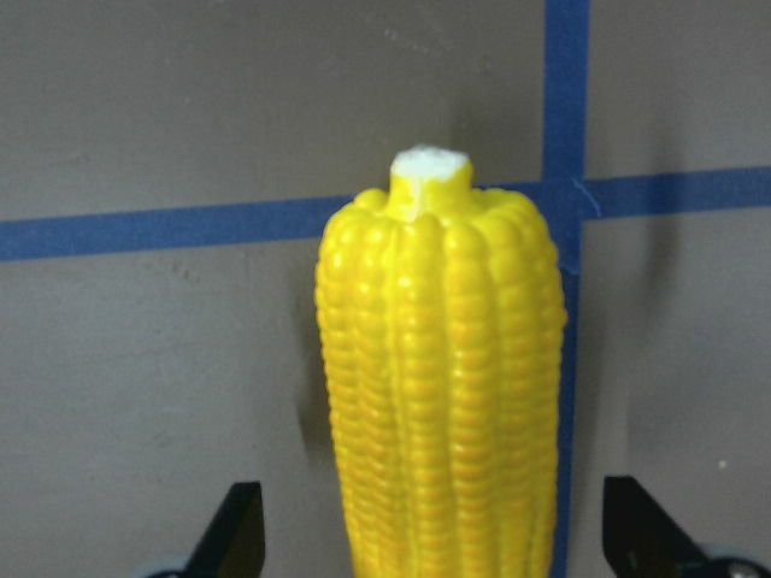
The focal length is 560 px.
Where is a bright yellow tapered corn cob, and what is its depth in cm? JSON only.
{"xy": [440, 307], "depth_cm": 9.4}
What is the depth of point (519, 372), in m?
0.100
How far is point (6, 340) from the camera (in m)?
0.148
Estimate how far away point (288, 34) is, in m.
0.124
